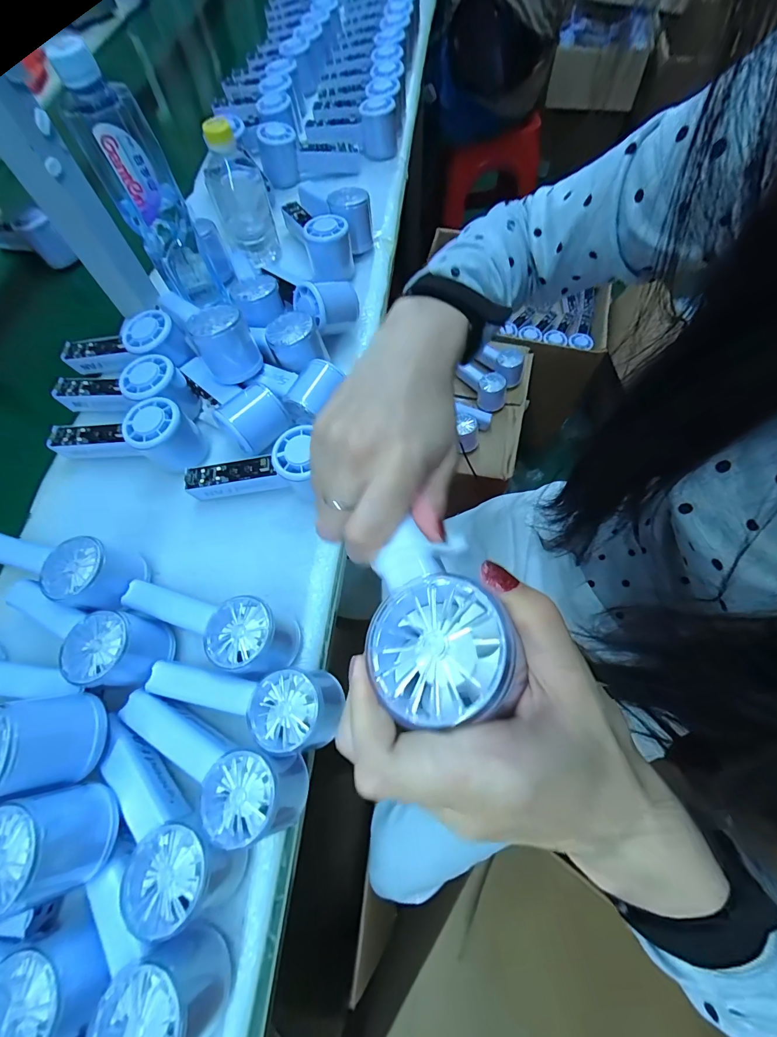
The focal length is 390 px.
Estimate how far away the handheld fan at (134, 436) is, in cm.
40.5
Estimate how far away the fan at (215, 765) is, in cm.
28.8
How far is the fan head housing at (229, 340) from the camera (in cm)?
40.7
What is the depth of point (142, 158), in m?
0.377
